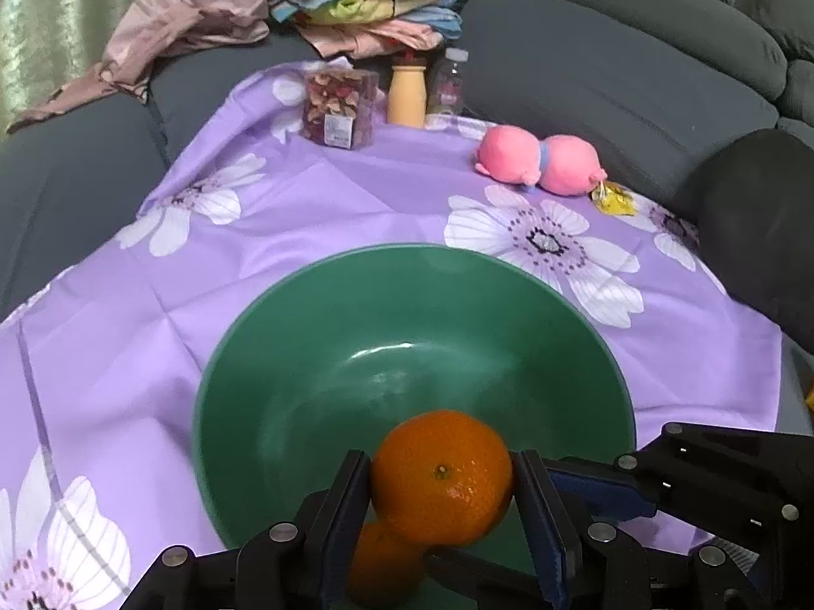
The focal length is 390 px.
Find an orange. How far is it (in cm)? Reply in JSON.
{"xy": [443, 477], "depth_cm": 10.0}
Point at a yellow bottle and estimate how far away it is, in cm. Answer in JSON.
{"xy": [408, 94], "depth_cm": 53.2}
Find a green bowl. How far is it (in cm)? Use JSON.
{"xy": [360, 342], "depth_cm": 24.5}
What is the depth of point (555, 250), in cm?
38.9
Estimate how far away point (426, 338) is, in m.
0.257
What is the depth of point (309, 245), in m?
0.306
